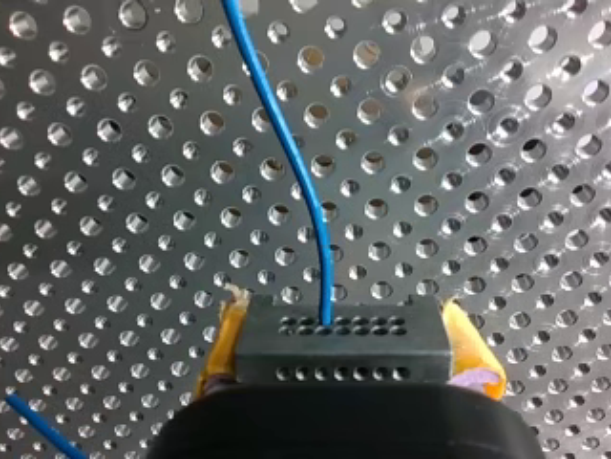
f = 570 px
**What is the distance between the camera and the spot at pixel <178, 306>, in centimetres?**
26.5 centimetres.

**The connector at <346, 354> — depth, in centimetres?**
10.7 centimetres.

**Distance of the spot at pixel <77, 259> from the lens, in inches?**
10.1 inches.

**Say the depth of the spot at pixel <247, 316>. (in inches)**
4.8 inches.

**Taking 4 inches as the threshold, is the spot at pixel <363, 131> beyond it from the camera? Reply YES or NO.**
YES.

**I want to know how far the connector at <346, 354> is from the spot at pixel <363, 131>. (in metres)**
0.127 metres.

